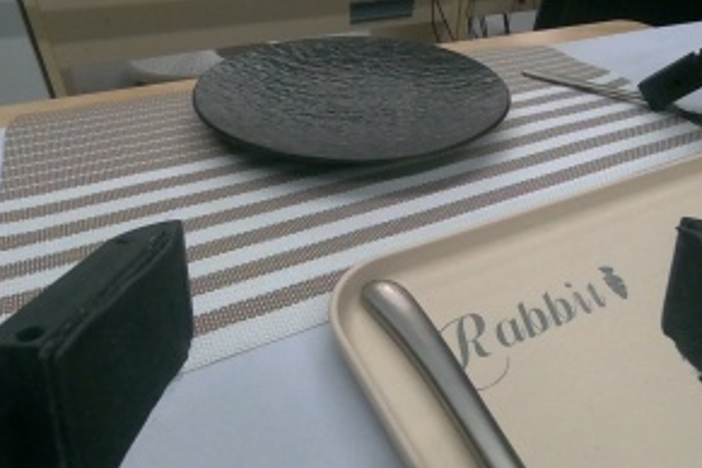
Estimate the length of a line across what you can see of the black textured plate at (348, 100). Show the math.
Real size: about 19.8 cm
Edges: (194, 98), (507, 98)
Size in the image = 507 - 194 = 313 px
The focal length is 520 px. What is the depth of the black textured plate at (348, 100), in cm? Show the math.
Depth = focal length * real size / size in the image = 520 * 19.8 / 313 = 32.9 cm
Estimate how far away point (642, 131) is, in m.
0.354
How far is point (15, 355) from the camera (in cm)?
5.4
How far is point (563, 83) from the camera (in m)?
0.421
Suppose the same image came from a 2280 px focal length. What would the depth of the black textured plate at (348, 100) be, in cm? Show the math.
Depth = focal length * real size / size in the image = 2280 * 19.8 / 313 = 144.2 cm
